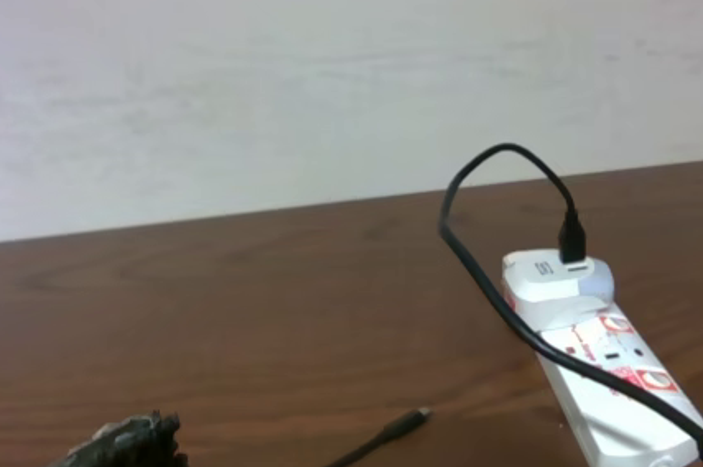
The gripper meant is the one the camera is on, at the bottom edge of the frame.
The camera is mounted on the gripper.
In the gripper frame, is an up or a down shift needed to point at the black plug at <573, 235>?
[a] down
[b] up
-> a
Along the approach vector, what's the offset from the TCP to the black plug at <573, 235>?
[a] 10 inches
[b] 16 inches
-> a
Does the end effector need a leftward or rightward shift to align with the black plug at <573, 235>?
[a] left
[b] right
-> b
